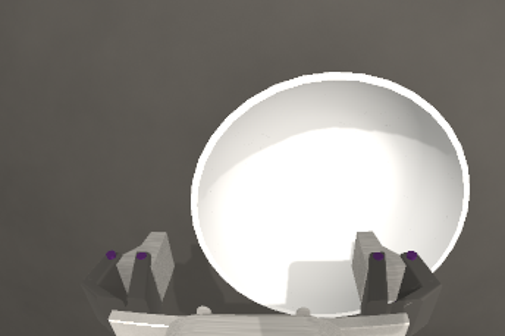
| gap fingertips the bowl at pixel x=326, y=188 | 6cm |
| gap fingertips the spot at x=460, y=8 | 16cm |
